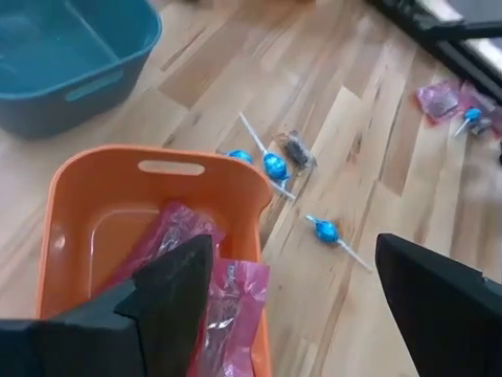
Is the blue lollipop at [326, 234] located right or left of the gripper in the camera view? Right
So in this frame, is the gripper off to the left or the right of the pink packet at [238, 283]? Right
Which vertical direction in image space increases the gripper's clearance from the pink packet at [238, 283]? Up
